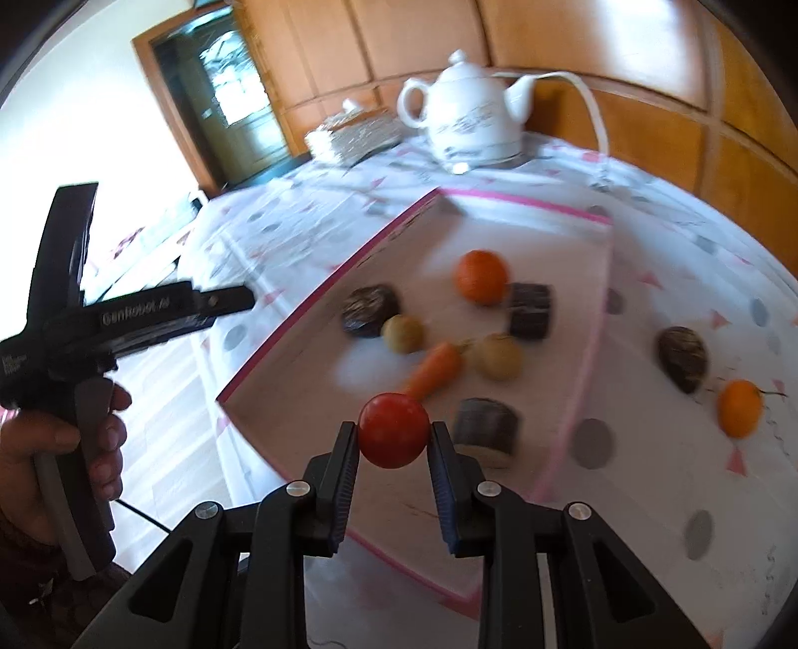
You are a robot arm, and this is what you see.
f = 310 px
**Question:** depth check: moving the white electric kettle at <472, 120> to the pink-rimmed tray at <311, 377>, does it go closer to the camera or farther from it?
**Answer:** Closer

**Question:** Is the pink-rimmed tray at <311, 377> to the left or right of the white electric kettle at <472, 120> in the image?
**Answer:** Left

**Question:** When the white electric kettle at <472, 120> is moved over to the carrot at <442, 366>, does it end up farther from the camera or closer to it?
**Answer:** Closer

**Question:** Is the white electric kettle at <472, 120> at a smaller or larger distance from the camera than the small tan-green round fruit at <403, 332>? Say closer or farther.
**Answer:** Farther

**Question:** To be placed on the white electric kettle at <472, 120>, does the carrot at <442, 366> have to go down or up in the frame?
**Answer:** Up

**Question:** In the picture, would the pink-rimmed tray at <311, 377> be moved right or left to get to the carrot at <442, 366>?
**Answer:** Right

**Question:** To get to the pink-rimmed tray at <311, 377>, what vertical direction in the photo does the white electric kettle at <472, 120> need to move in?
**Answer:** Down

**Question:** To reach the small tan-green round fruit at <403, 332> in this image, which way should the white electric kettle at <472, 120> go vertically?
**Answer:** Down

